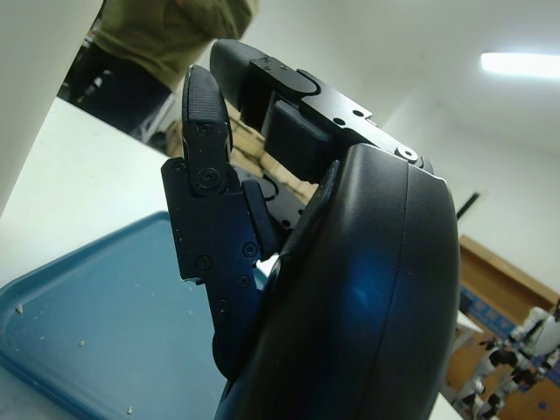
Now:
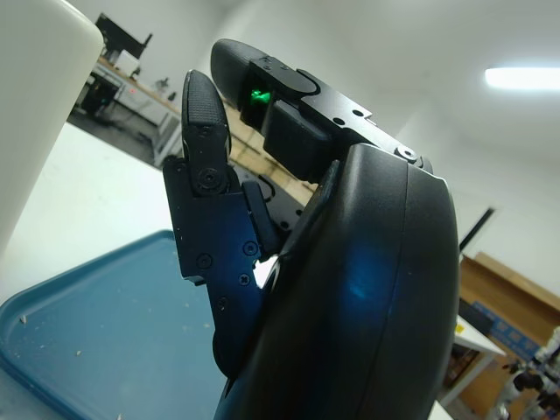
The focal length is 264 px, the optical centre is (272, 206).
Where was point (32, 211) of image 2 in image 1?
[21, 191]
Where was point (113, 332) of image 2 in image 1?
[115, 319]
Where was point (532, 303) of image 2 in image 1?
[510, 284]
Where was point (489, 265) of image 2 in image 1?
[471, 248]
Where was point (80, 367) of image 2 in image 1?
[83, 358]
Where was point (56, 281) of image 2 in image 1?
[52, 267]
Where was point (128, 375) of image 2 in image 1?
[134, 364]
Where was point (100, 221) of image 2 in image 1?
[93, 202]
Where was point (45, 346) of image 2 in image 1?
[45, 338]
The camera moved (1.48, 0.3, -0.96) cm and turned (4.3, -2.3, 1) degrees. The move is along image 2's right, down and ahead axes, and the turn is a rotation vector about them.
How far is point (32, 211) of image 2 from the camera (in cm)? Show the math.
In image 1: (21, 191)
Lens distortion: small
With the camera's turn undone = (21, 191) rotated by (-4.3, 2.3, -1) degrees = (41, 215)
Parallax in x = 41 − 32 = 9 px, too small to triangulate
Depth by eye ≈ 23.7 cm
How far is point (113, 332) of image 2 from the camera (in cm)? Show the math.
In image 1: (115, 319)
Lens distortion: small
With the camera's turn undone = (115, 319) rotated by (-4.3, 2.3, -1) degrees = (126, 343)
Parallax in x = 126 − 113 = 13 px
Pixels from centre = 126 − 272 = -146 px
Depth = (focal length × move right − pixels from centre × move ahead) ÷ parallax = (264 × 1.48 − (-146) × (-0.96)) ÷ 13 = (390.72 − 140.16) ÷ 13 = 250.56 ÷ 13 = 19.3 cm
